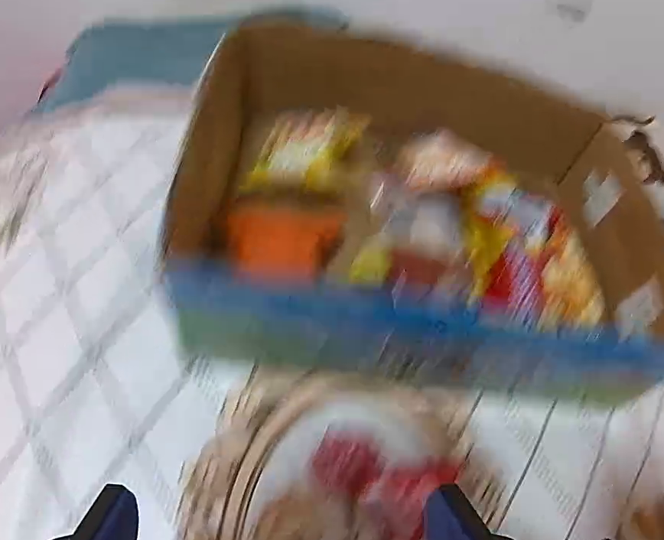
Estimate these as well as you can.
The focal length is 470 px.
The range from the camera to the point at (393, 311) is 208 millimetres.
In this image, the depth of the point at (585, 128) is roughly 384 millimetres.
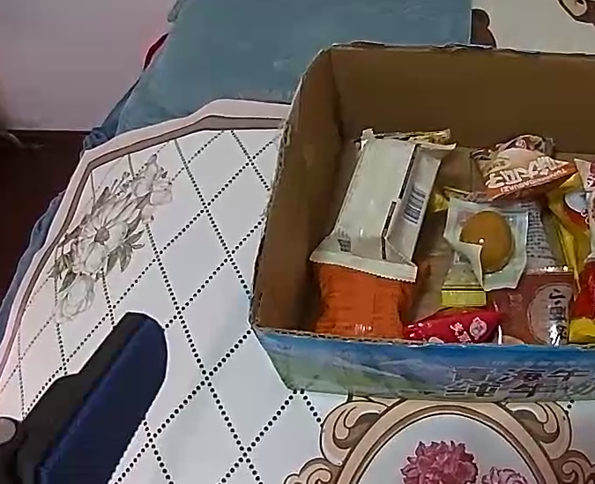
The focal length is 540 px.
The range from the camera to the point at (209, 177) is 495 millimetres.
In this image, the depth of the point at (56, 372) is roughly 413 millimetres.
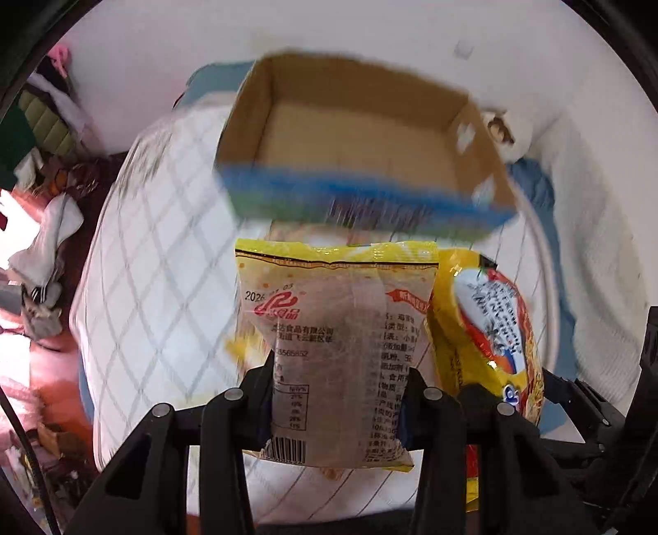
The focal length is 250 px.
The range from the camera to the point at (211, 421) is 63 millimetres.
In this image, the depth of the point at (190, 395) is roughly 286 millimetres.
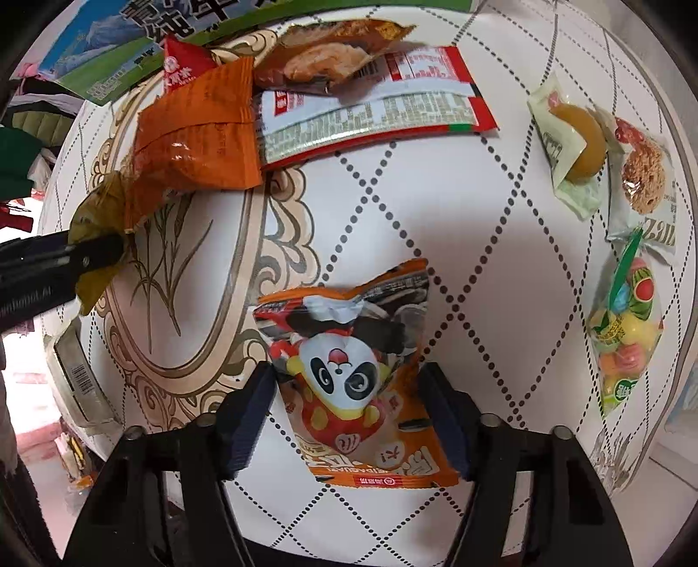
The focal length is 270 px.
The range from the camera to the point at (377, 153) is 107 millimetres.
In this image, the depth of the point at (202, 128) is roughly 97 millimetres.
